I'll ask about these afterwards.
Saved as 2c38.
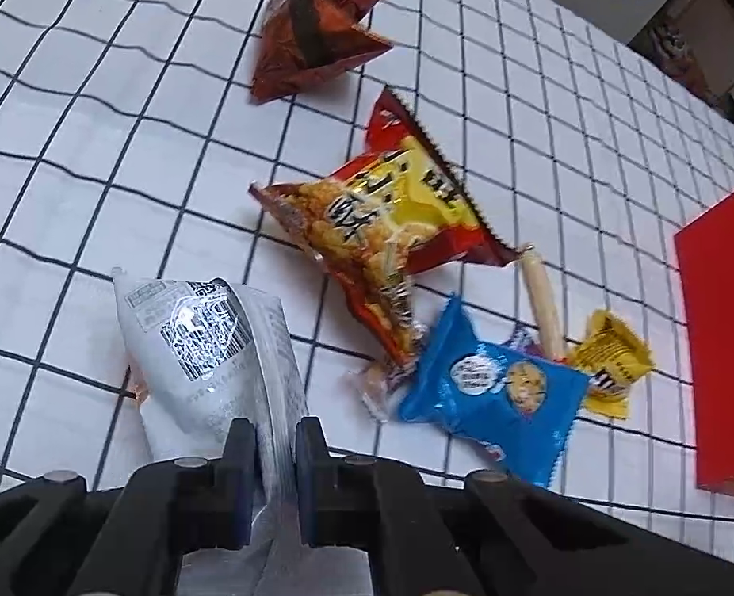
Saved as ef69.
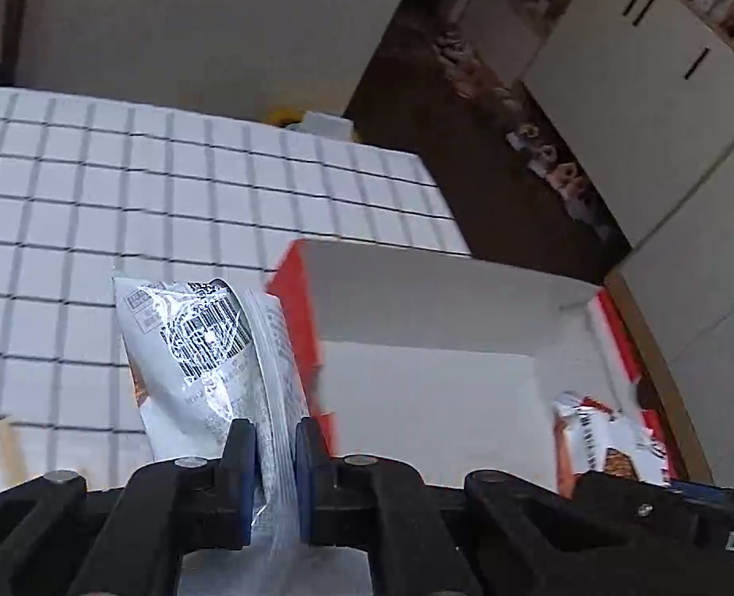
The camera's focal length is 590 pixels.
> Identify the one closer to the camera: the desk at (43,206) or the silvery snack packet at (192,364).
Going with the silvery snack packet.
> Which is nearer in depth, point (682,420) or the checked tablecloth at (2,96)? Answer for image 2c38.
the checked tablecloth at (2,96)
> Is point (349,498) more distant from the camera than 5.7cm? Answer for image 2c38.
yes
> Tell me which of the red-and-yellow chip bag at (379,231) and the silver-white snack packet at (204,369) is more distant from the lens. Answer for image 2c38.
That would be the red-and-yellow chip bag.
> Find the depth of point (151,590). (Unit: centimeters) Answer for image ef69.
The depth is 6.0cm.
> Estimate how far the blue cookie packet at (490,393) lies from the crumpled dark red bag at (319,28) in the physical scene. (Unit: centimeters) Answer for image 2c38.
Best guess: 20.6cm.
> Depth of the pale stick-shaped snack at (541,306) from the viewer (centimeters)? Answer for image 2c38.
I'd say 33.6cm.
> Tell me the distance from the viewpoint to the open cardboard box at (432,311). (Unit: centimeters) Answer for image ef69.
Approximately 45.0cm.
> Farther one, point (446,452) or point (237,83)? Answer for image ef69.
The farther one is point (237,83).
